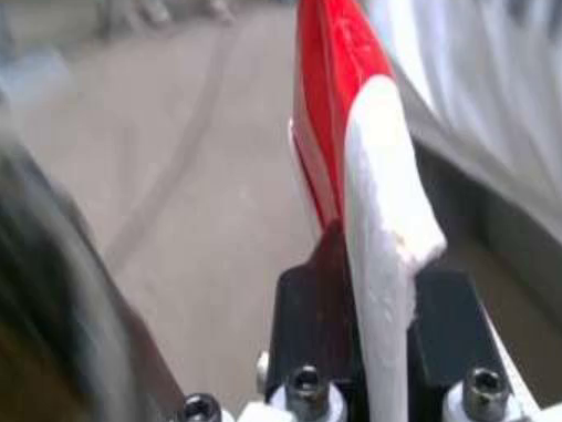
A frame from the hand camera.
Depth reading at the surface at x=475, y=140 in cm? -> 67.2 centimetres
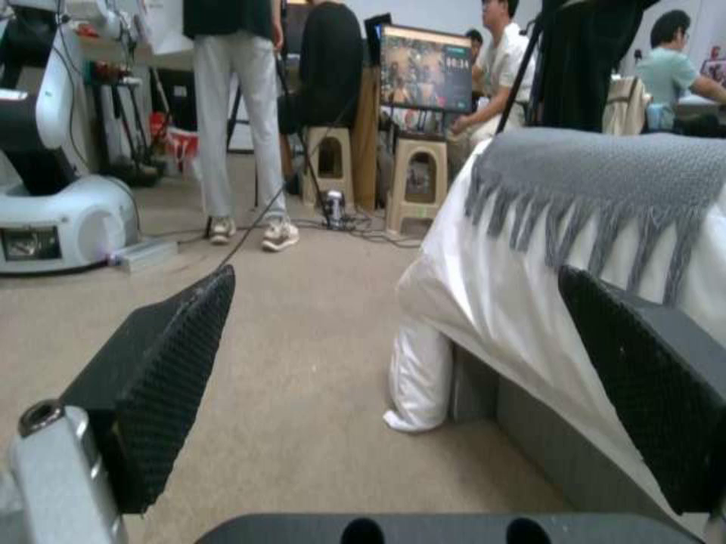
Depth reading at the surface at x=252, y=398 in cm? -> 92.9 centimetres
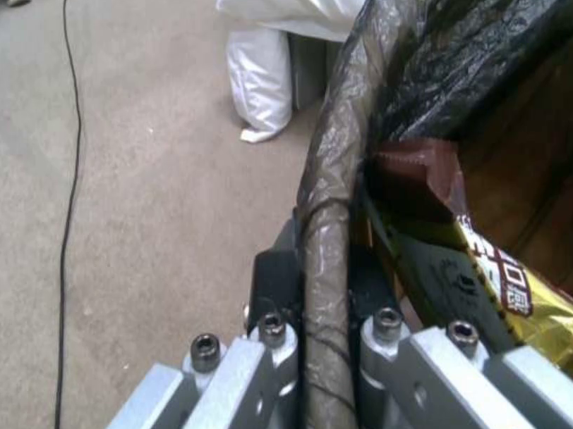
Depth reading at the surface at x=43, y=308 in cm? -> 60.9 centimetres
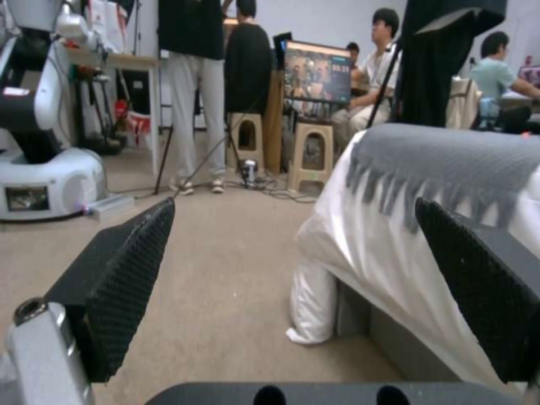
Depth reading at the surface at x=214, y=93 in cm? -> 189.5 centimetres
